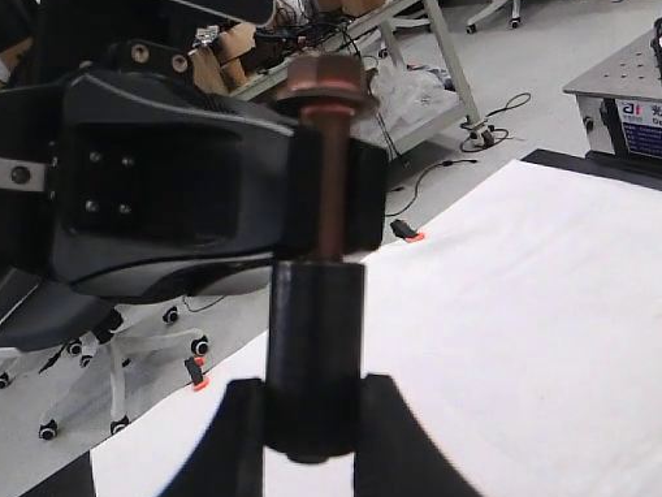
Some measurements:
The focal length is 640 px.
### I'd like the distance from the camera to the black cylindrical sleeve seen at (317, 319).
11.2 cm.

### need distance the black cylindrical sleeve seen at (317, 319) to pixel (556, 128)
270.9 cm.

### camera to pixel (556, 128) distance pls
261.6 cm.

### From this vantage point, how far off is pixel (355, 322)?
11.6 cm.

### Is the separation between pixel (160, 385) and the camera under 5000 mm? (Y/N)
Y.

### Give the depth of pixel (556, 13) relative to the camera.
382.9 cm.

